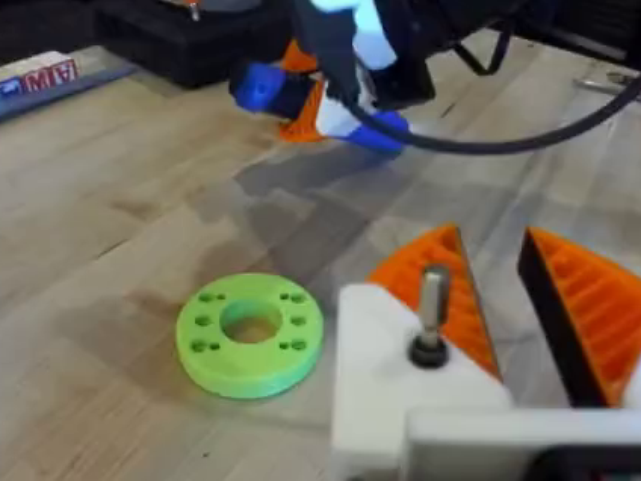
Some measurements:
Could you tell me the width of the green disc at pixel (241,366)? Reply in plain English. roughly 0.087 m
